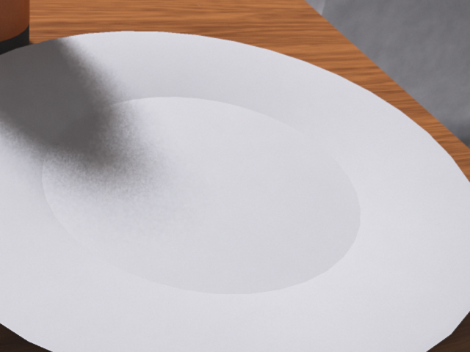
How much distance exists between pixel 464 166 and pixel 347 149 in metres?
0.066

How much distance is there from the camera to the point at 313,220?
0.284 m

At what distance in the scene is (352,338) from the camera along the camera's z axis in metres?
0.223

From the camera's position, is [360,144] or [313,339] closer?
[313,339]

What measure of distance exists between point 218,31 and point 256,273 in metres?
0.215

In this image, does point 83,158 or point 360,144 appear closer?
point 83,158

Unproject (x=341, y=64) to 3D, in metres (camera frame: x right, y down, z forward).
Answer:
(0.064, -0.067, 0.421)

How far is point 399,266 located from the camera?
0.260 meters

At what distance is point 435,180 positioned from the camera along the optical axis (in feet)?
1.011

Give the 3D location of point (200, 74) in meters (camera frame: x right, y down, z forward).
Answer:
(-0.018, -0.052, 0.357)

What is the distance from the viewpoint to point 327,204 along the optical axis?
0.967ft

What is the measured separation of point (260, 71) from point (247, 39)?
66 mm

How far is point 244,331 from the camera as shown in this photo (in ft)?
0.721

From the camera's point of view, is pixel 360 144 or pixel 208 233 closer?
pixel 208 233

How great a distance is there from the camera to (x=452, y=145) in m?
0.365

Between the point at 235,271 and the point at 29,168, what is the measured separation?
9.3 centimetres

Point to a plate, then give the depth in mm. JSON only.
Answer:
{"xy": [219, 204], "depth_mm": 281}

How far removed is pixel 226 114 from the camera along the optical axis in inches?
13.38
